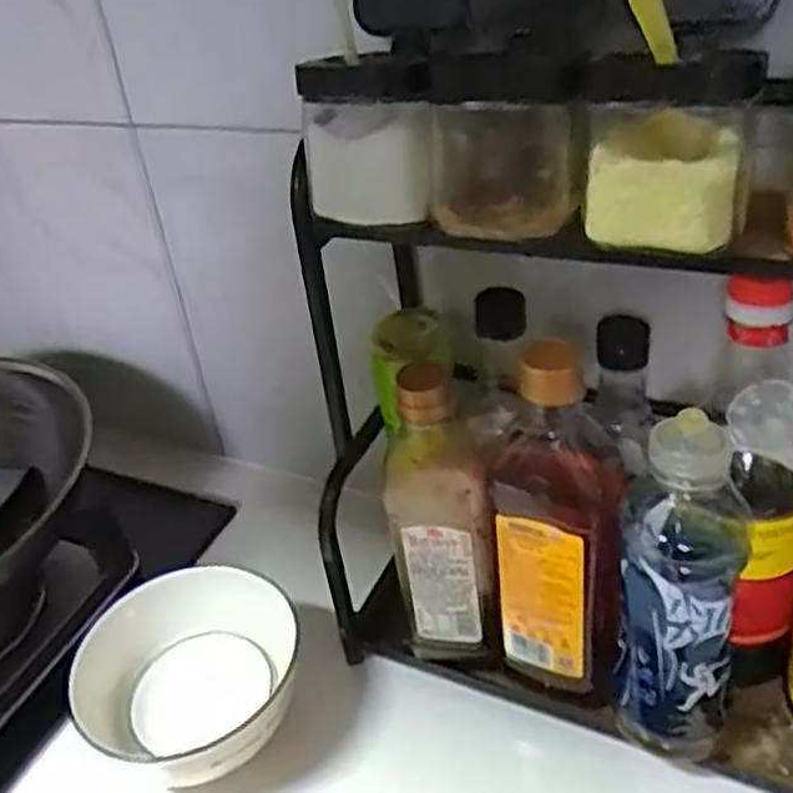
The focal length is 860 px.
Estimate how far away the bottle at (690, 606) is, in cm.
49.0
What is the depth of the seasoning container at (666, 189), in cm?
40.6
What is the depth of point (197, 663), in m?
0.558
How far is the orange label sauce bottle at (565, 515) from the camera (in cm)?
52.6
